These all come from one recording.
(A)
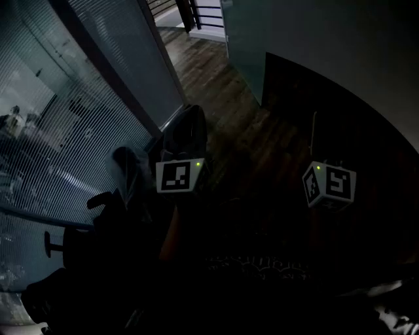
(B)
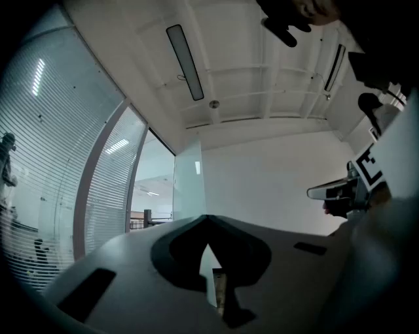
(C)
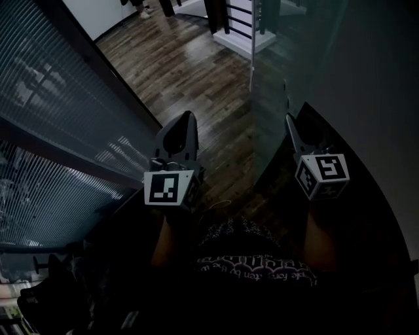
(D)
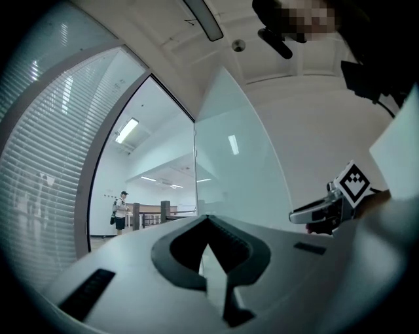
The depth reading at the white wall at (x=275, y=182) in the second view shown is 1.69 metres.
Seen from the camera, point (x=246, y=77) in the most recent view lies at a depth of 1.77 metres.
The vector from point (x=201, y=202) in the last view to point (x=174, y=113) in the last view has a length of 2.79 metres.
